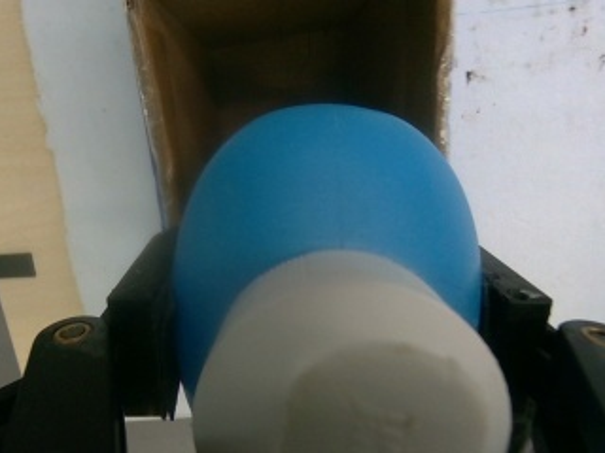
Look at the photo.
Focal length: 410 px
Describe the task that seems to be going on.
The gripper seems to be putting a bottle into an open cardboard box or taking it out.
checking depth order, the point at <592, 248> or the white cap at <356, 376> nearer the camera?
white cap at <356, 376>
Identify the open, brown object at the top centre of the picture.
It is an open box that looks like cardboard.
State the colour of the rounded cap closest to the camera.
The cap is white, looking greyish in this light.
